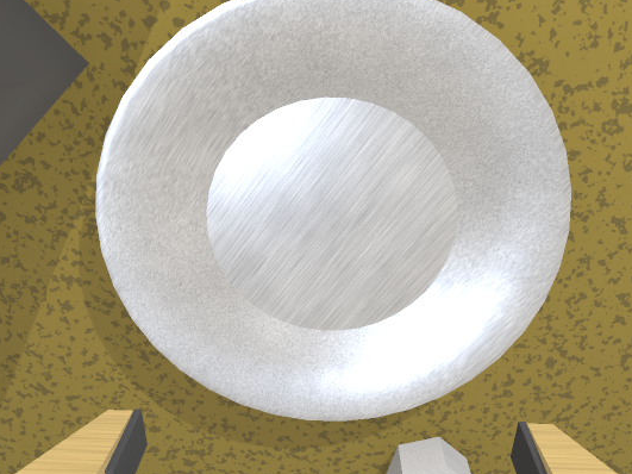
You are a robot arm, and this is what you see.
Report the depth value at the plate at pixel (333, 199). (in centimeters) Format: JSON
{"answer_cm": 23.4}

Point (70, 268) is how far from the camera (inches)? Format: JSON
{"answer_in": 10.0}

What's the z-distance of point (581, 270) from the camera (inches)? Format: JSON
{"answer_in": 9.8}

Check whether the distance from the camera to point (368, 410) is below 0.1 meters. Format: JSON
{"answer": false}

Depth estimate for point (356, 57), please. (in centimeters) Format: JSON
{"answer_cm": 20.6}

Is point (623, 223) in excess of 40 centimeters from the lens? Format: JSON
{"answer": false}

